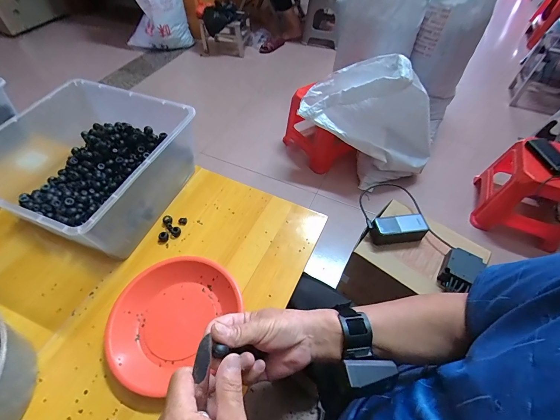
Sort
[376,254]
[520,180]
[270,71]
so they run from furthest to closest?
[270,71], [520,180], [376,254]

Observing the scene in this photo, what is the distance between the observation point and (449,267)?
2.137 ft

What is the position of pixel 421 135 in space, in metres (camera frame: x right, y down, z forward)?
(0.534, -0.281, 1.102)

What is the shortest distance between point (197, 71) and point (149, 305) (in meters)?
1.399

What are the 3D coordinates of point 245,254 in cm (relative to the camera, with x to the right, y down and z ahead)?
(-6.1, 8.0, 52.2)

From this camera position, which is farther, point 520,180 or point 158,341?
point 520,180

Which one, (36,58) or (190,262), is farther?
(36,58)

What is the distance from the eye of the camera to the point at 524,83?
4.759ft

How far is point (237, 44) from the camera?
5.578 feet

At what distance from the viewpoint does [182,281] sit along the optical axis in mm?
489

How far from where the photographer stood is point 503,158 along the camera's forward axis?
112.0cm

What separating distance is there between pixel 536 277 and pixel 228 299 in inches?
15.22

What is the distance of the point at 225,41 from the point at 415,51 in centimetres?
105.9

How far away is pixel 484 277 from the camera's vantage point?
366mm

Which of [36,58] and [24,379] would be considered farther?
[36,58]

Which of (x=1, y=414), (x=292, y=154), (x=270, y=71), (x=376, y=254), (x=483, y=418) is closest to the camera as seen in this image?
(x=483, y=418)

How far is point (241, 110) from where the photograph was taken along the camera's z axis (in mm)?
1640

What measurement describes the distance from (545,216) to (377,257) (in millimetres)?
865

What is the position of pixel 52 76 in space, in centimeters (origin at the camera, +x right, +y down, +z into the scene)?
(-143.8, -84.9, 184.3)

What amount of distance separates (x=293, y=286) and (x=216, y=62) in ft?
4.857

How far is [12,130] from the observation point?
26.12 inches

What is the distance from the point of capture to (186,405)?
250 millimetres

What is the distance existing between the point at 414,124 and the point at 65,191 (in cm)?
107.4
